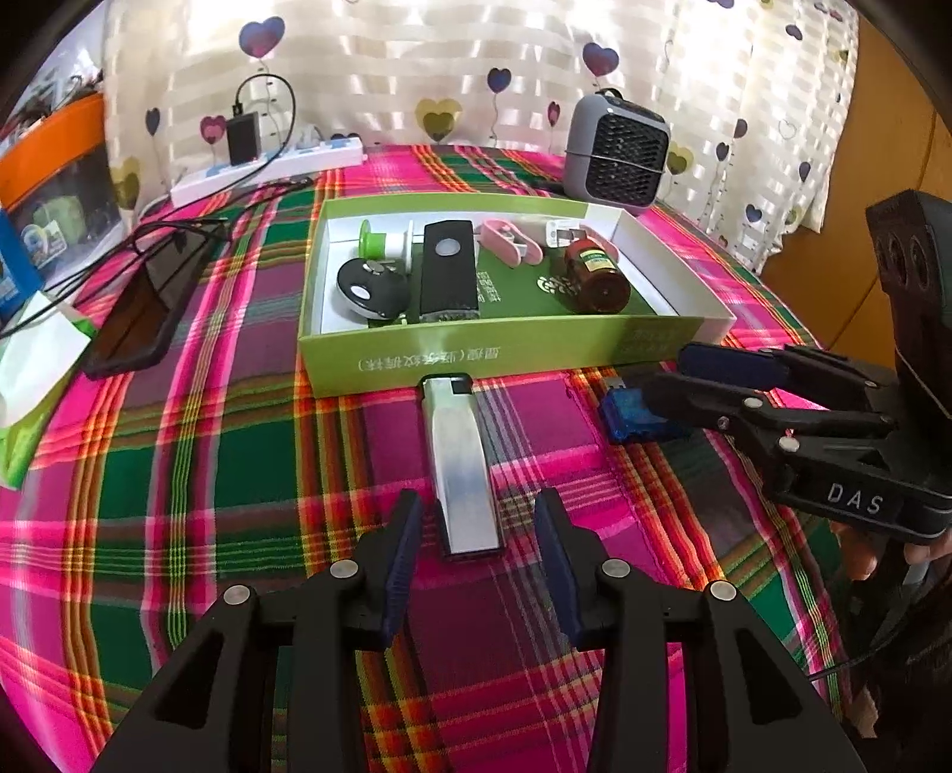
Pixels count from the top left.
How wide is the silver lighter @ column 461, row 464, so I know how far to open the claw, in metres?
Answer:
Just about 0.020 metres.
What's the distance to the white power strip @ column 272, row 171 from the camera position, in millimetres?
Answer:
The depth is 319 millimetres.
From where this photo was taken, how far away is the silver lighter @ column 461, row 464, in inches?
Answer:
I'd say 5.1 inches.
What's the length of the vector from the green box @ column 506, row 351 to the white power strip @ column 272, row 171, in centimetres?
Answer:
About 39.2 centimetres, straight-line.
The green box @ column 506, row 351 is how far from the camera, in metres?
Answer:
Somewhere near 0.155 metres.
